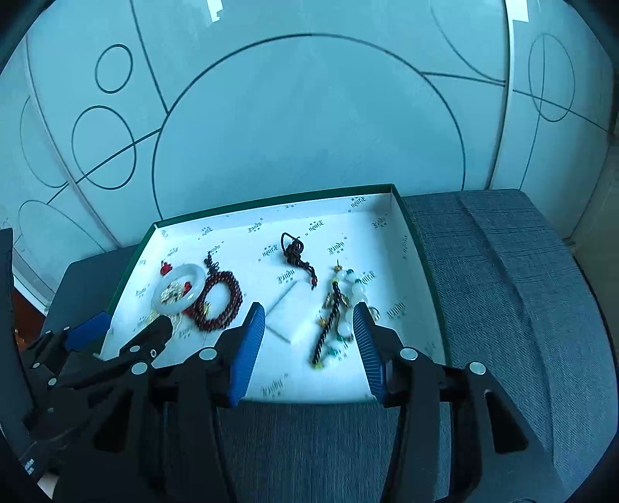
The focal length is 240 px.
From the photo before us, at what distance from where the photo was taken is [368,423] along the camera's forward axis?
0.133m

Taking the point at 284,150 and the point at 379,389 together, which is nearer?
the point at 379,389

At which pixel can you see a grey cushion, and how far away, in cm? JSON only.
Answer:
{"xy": [502, 290], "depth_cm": 17.5}

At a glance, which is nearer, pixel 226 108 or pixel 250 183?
pixel 226 108

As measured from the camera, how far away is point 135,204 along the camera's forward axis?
31.8cm

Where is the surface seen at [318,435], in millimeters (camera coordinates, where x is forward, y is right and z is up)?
(134, 7, -133)

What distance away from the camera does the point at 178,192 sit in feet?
1.020

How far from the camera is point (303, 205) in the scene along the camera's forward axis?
0.894 ft

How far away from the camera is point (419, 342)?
0.542 feet

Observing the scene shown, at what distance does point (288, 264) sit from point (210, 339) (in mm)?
110

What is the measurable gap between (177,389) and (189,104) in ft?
0.957

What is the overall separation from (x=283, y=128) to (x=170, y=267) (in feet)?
0.726

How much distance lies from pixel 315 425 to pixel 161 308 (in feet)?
0.632

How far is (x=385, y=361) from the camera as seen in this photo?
0.075m

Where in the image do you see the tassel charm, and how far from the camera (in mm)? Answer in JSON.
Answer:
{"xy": [336, 309], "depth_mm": 195}

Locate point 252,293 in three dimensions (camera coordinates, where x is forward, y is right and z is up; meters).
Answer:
(0.228, -0.057, -0.042)

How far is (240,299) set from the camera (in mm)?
222

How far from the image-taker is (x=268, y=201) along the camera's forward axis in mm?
275

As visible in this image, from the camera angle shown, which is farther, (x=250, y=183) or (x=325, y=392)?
(x=250, y=183)
